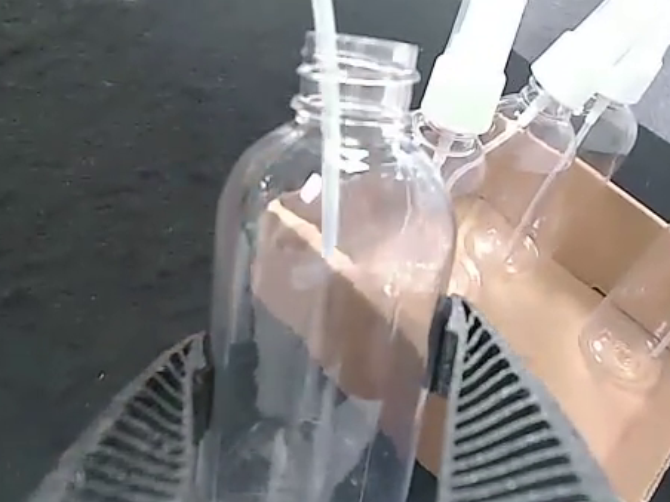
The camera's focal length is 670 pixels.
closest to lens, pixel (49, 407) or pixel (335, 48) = pixel (335, 48)
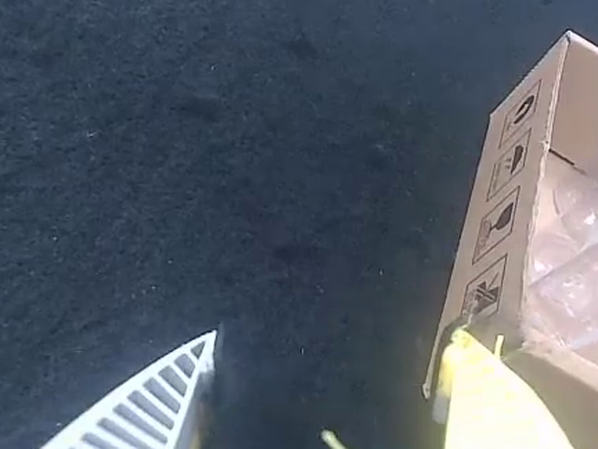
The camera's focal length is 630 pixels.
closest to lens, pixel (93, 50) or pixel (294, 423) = pixel (294, 423)
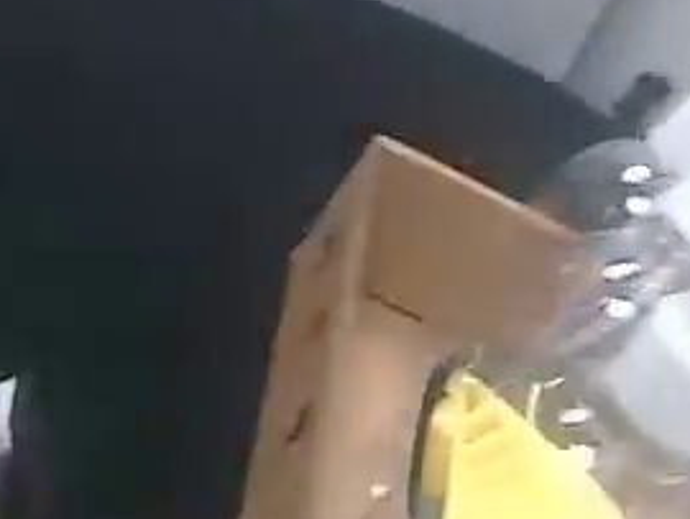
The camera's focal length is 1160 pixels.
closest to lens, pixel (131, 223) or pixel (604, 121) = pixel (131, 223)
